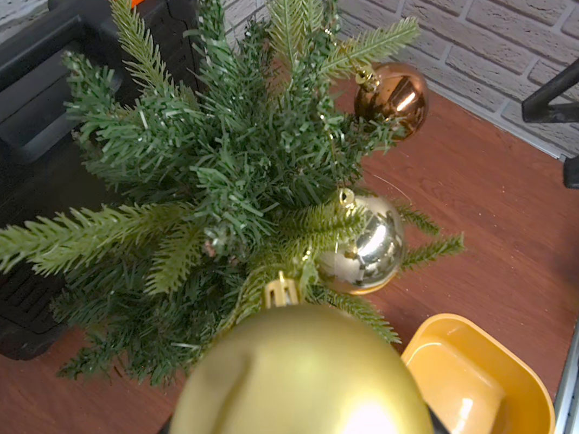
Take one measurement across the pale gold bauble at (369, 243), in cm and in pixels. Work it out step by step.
True size ≈ 5.0 cm
Opposite edges: (341, 291), (392, 206)
Size in pixels = √((392 - 341)² + (291 - 206)²) = 99 px
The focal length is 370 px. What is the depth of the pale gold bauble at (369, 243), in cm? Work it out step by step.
Distance from the camera = focal length · true size / size in pixels = 370 · 5.0 / 99 = 18.7 cm
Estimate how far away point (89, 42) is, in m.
0.323
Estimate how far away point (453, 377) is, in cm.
46.4
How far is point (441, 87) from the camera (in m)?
0.801
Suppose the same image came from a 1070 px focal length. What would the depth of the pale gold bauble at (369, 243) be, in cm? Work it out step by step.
Distance from the camera = focal length · true size / size in pixels = 1070 · 5.0 / 99 = 54.0 cm
